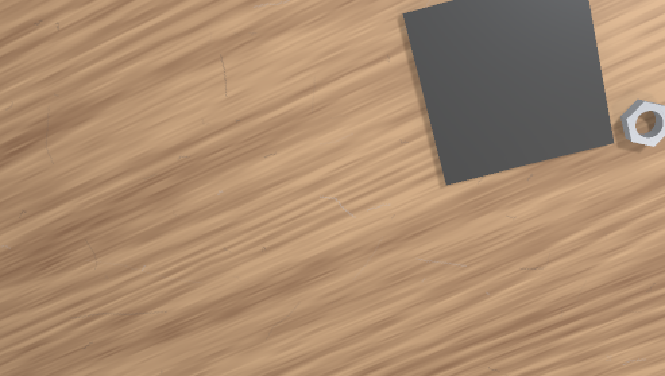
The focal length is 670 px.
Q1. What depth would a depth sensor at the camera report for the nut located at (x=657, y=130) in cm? No need to be exact.
A1. 31 cm

Q2. Give me the direct distance from the tile located at (x=511, y=76) to the nut located at (x=657, y=130). I need it in cm. No need to be exact.
A2. 7 cm

Q3. Taking 80 cm as the threshold, is point (x=448, y=341) beyond it from the camera?
A3. no

